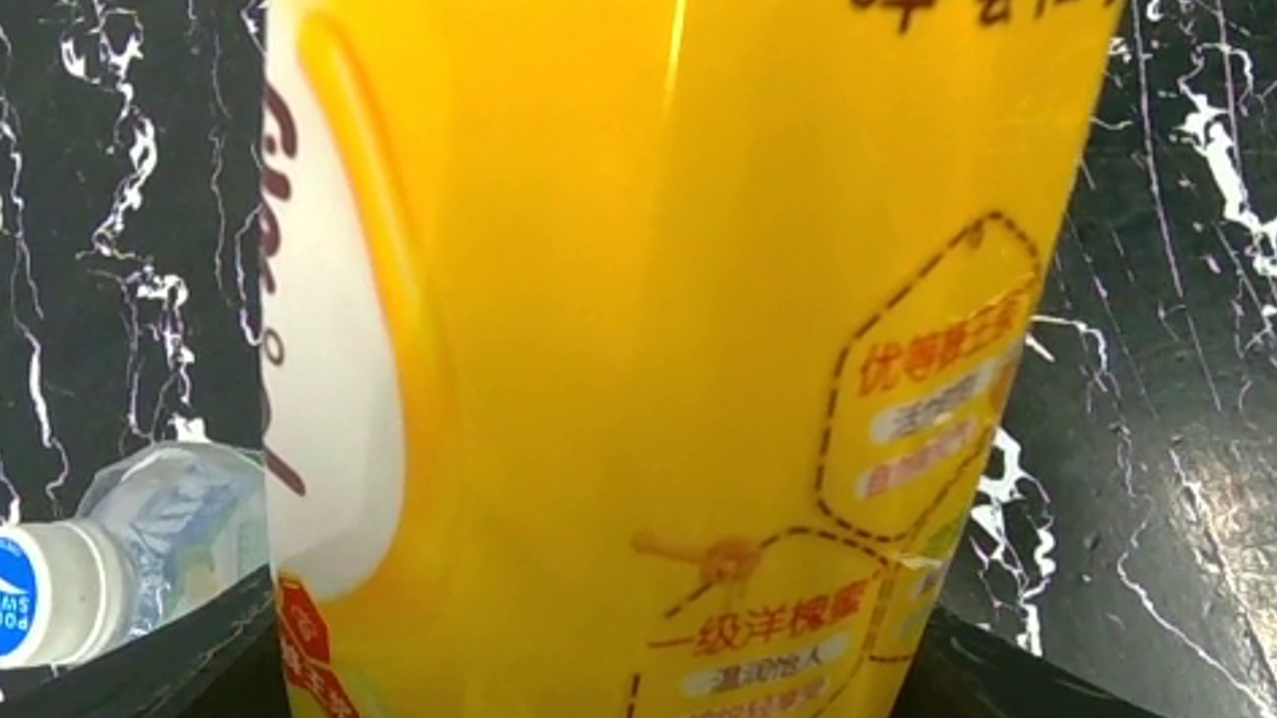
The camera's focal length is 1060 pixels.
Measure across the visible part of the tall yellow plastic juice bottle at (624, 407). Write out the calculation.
True span ~ 5.6 cm
Edge pixels: (268, 407), (1000, 407)
Span in the image = 1000 - 268 = 732 px
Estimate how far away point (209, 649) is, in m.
0.10
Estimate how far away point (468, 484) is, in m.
0.07
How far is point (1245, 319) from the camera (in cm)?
29.6
